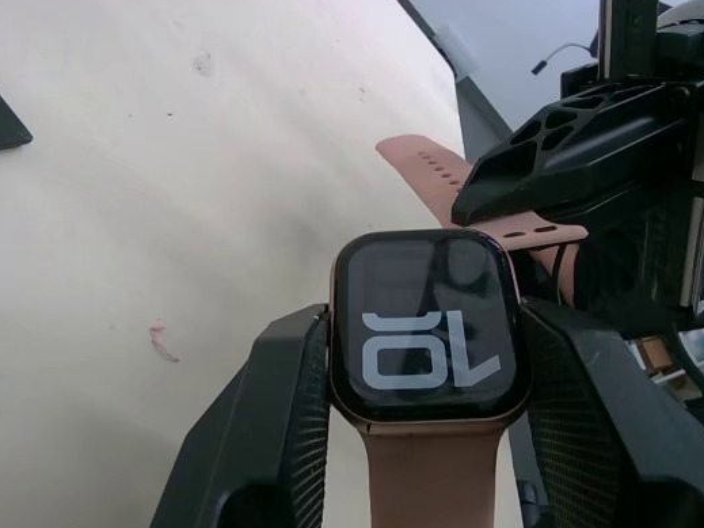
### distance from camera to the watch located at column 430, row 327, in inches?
3.6 in

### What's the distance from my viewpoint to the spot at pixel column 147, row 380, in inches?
5.2 in

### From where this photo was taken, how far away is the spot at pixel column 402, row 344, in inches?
3.5 in

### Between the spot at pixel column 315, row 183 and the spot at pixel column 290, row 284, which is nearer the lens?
The spot at pixel column 290, row 284

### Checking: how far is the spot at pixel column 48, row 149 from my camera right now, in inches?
5.7 in

